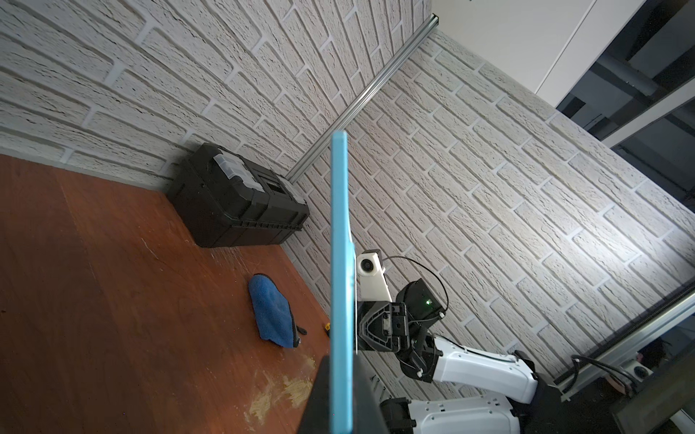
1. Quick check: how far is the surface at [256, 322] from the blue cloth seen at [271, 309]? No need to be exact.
The distance is about 4 cm.
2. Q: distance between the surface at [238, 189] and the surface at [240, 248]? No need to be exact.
~21 cm
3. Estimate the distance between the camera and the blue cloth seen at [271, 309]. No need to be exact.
About 56 cm.
